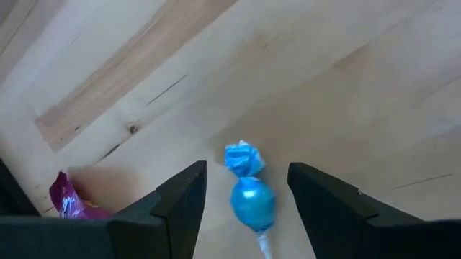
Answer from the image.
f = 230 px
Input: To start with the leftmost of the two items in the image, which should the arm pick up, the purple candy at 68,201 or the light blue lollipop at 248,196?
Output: the purple candy
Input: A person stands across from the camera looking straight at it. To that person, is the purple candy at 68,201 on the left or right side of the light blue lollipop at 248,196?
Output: right
